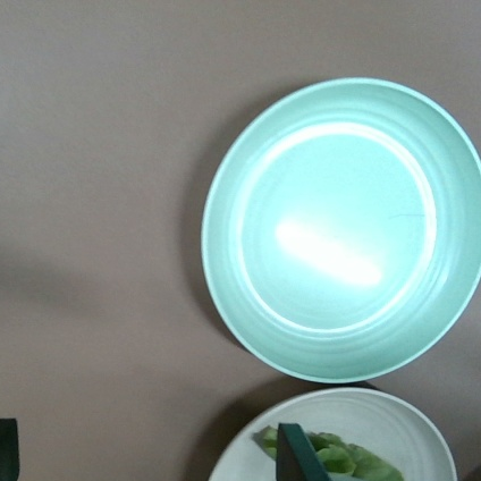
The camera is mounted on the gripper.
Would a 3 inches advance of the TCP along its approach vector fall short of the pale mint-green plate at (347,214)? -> yep
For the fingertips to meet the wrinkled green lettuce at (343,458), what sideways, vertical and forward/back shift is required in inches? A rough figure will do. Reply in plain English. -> To bring the fingertips to the wrinkled green lettuce at (343,458), the gripper must move 5 inches right, 3 inches down and 6 inches forward.
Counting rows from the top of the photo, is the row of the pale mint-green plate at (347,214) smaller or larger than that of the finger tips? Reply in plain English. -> The row number is smaller for the pale mint-green plate at (347,214).
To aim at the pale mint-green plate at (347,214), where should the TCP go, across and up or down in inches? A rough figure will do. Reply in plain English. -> Lining the jaws up with the pale mint-green plate at (347,214) requires a translation of 5 inches right and 4 inches up.
